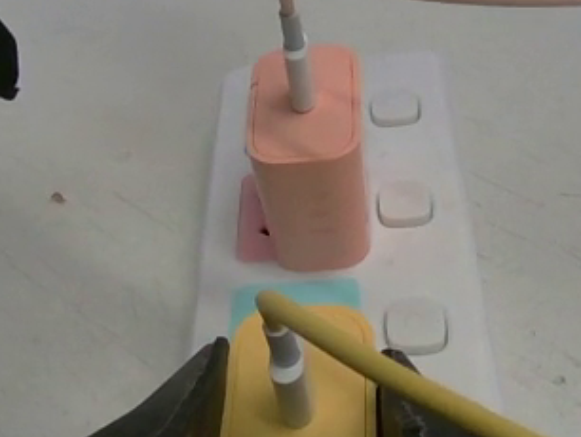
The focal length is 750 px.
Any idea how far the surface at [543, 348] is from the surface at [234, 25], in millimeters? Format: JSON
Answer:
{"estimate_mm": 172}
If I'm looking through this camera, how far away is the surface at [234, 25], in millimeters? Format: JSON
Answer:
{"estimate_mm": 292}
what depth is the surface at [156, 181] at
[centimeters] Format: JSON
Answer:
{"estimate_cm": 24.4}
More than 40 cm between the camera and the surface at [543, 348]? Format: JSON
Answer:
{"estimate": false}
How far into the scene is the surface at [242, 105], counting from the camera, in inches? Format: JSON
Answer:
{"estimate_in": 10.3}
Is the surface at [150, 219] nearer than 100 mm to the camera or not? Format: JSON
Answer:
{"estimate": false}
